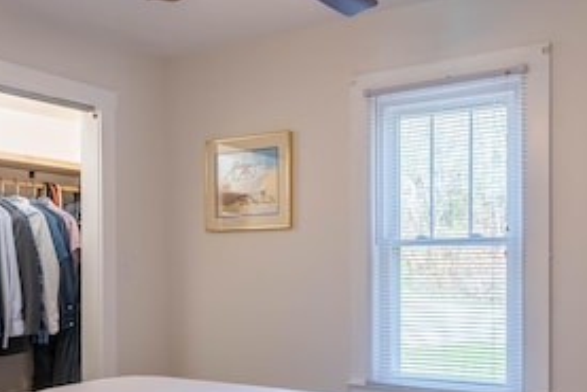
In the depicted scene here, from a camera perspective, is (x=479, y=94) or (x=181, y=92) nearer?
(x=479, y=94)

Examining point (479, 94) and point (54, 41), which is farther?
point (54, 41)

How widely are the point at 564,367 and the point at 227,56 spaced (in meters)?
2.48

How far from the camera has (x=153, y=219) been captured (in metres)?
3.94

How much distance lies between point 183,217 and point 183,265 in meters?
0.29

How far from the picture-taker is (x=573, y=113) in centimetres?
267

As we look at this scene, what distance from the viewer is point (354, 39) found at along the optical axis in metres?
3.31

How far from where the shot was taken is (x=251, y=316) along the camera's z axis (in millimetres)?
3564

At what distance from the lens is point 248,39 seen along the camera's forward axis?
369cm

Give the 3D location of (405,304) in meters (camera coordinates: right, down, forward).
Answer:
(0.56, 0.54, 3.07)

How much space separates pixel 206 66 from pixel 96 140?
2.50 ft

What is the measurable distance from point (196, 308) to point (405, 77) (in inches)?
71.4

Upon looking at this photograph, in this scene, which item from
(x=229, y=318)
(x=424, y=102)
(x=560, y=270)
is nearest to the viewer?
(x=560, y=270)

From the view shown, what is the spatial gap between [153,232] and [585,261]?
247cm

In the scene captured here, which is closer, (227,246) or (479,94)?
(479,94)

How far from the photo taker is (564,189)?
8.71 ft

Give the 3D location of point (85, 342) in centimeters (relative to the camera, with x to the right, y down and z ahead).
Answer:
(-115, 83, 362)

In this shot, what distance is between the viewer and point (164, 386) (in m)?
2.49

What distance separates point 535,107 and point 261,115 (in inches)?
59.1

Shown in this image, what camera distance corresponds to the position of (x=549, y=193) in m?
2.68

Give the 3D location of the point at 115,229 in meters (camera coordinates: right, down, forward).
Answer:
(-0.98, 0.21, 3.72)

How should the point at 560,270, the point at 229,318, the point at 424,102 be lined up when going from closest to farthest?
the point at 560,270 → the point at 424,102 → the point at 229,318

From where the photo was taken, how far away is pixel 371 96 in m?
3.23
